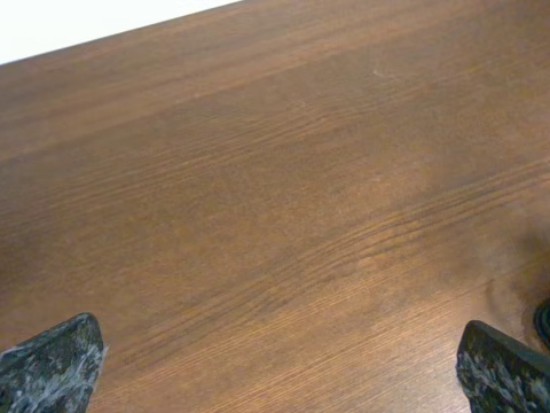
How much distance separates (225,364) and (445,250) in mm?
253

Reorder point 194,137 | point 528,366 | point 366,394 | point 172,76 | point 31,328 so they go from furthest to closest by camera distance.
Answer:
point 172,76, point 194,137, point 31,328, point 366,394, point 528,366

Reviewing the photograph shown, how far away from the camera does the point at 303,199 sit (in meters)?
0.415

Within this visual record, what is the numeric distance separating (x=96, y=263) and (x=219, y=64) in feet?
0.948

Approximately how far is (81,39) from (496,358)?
0.581m

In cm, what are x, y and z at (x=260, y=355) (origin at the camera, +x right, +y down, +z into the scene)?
(-1.3, 13.9, 34.8)

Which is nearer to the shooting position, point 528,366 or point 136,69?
point 528,366

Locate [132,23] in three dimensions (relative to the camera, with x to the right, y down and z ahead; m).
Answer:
(-0.194, -0.249, 0.510)

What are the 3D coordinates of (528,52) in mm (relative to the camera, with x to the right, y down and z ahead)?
(360, -219, 511)

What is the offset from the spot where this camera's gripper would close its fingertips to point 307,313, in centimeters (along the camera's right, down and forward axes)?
(3.0, 7.1, 26.9)

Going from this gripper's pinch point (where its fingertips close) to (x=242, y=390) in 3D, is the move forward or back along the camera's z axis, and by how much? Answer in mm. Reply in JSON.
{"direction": "forward", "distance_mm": 241}

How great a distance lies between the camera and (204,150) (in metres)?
0.439

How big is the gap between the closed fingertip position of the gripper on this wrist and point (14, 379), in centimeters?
5.6

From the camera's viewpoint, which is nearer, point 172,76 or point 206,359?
point 206,359

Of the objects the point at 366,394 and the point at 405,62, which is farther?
the point at 405,62

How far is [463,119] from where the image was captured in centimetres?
46.2

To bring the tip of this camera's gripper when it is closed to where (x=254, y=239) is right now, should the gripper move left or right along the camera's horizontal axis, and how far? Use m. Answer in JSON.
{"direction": "left", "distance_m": 0.023}

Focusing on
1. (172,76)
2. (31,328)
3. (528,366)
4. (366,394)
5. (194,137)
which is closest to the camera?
(528,366)

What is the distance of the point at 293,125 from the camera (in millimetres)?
455

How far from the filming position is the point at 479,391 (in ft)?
0.280

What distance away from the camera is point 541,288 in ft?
1.231

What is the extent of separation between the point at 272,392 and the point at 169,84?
1.241ft

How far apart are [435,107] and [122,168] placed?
392 mm

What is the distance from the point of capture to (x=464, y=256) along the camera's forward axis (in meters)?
0.388

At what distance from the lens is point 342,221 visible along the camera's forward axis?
40.3 centimetres

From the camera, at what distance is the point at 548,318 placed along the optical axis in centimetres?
35.2

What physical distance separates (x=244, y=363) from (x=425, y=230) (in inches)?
9.18
